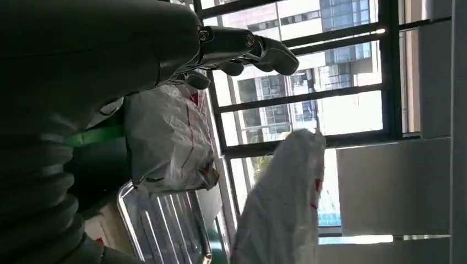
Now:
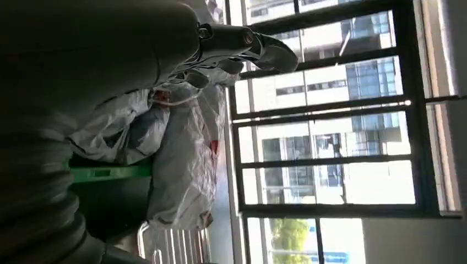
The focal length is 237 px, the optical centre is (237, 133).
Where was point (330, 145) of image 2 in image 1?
[304, 81]
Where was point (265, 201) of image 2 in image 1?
[245, 141]
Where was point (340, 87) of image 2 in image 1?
[313, 19]
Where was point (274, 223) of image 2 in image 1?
[255, 159]
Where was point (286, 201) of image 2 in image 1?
[265, 139]
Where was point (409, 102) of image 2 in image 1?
[383, 30]
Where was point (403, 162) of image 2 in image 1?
[373, 92]
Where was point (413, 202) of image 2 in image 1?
[380, 128]
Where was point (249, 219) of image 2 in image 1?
[231, 160]
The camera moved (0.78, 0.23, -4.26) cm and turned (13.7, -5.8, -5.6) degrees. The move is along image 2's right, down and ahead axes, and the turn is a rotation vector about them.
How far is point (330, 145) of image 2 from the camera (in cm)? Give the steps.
Same point in image 1: (304, 81)
Lens distortion: small
Corrected for the turn = (304, 81) rotated by (-13.7, 5.8, 5.6) degrees = (331, 146)
Parallax in x = 331 - 330 = 1 px, too small to triangulate
Depth by eye: about 296.4 cm
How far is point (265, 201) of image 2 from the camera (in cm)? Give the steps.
Same point in image 1: (245, 141)
Lens distortion: small
Corrected for the turn = (245, 141) rotated by (-13.7, 5.8, 5.6) degrees = (266, 202)
Parallax in x = 266 - 265 = 1 px, too small to triangulate
Depth by eye: about 318.2 cm
